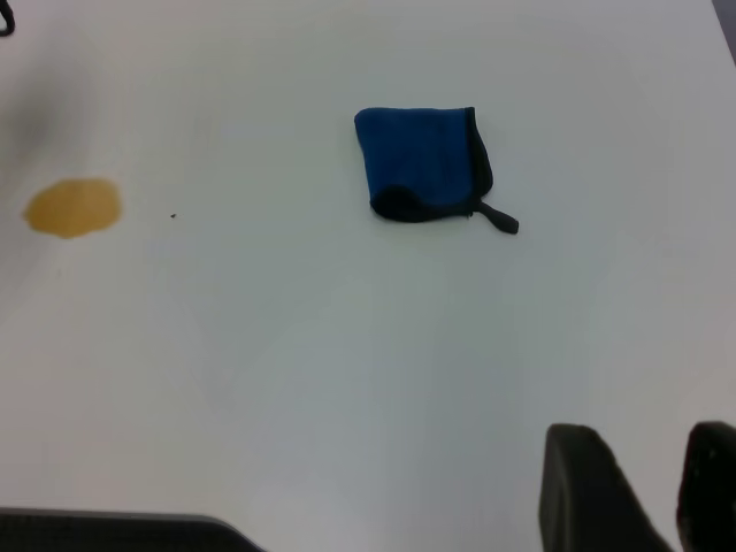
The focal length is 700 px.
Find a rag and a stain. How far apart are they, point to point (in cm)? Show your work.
Rag: pixel (420, 154), depth: about 60.9 cm
Stain: pixel (73, 207), depth: about 59.7 cm
Difference in the image plane: about 29.9 cm
Depth difference = 60.9 - 59.7 = 1.2 cm
Distance = sqrt(difference in the image plane^2 + depth difference^2) = sqrt(29.9^2 + 1.2^2) = 29.9 cm
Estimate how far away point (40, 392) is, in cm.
51.0
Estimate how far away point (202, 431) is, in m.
0.494
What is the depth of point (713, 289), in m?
0.557
